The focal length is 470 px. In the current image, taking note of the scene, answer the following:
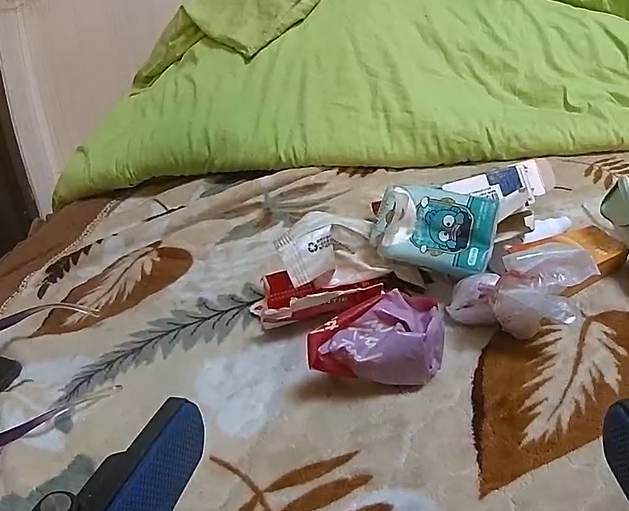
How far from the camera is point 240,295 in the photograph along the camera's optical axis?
37.4cm

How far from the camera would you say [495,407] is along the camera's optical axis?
0.712ft

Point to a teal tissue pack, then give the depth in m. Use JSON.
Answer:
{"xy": [439, 230], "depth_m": 0.310}

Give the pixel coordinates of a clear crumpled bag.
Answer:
[523,299]

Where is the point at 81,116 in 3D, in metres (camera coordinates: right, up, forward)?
(-0.586, 0.335, 1.030)

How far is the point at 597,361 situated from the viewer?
22.9 cm

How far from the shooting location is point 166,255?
0.446 metres

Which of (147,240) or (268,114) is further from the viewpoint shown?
(268,114)

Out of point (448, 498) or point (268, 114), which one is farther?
point (268, 114)

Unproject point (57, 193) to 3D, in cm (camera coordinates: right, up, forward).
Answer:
(-42.8, 10.0, 69.3)

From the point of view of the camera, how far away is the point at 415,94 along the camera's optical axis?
600mm

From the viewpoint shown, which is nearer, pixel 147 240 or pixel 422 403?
pixel 422 403

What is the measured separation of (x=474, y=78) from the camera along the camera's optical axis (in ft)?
2.062

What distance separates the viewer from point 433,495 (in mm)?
181

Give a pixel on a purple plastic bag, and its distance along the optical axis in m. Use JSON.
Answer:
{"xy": [389, 341], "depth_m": 0.222}

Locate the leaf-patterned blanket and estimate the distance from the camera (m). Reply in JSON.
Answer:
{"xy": [561, 391], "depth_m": 0.215}

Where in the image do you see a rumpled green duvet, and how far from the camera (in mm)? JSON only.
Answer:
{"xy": [423, 61], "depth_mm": 630}

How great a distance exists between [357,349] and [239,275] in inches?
7.96

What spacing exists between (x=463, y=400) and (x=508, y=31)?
25.58 inches

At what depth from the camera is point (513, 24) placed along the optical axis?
2.156 feet

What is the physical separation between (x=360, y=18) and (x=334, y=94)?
150mm

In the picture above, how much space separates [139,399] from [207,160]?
1.342 ft
